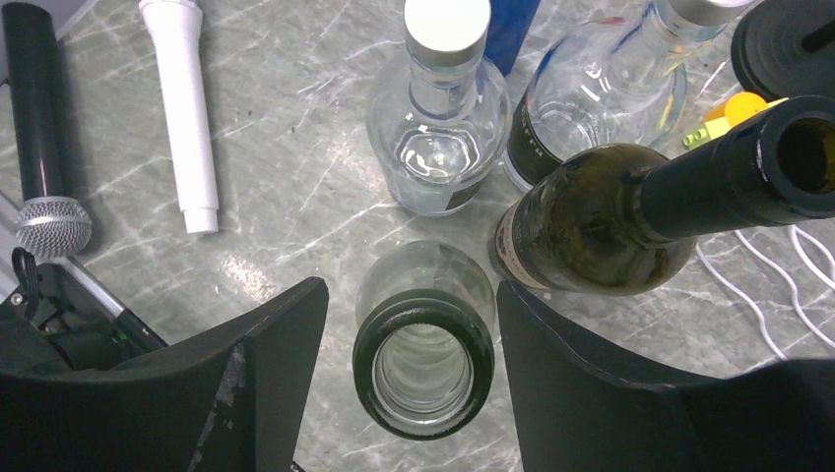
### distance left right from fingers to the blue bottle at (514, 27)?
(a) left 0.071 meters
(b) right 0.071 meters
b

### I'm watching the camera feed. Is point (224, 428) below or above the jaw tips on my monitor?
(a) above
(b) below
b

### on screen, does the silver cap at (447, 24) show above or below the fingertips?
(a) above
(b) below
a

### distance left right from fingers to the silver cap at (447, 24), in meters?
right 0.014 meters

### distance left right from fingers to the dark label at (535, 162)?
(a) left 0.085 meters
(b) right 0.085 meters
b

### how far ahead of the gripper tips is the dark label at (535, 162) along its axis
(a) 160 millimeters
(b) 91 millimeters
a

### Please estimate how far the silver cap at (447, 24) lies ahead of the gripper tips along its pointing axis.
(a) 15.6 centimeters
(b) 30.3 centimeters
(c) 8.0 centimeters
c

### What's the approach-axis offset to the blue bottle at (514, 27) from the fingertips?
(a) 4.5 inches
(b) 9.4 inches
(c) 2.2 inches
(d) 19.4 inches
b

